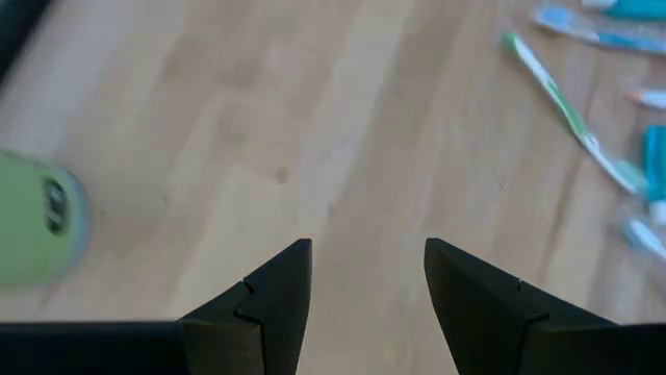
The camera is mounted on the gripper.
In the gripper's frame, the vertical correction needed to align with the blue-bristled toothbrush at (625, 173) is 3 cm down.
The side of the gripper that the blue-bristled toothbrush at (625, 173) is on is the right.
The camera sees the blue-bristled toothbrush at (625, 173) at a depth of 30 cm.
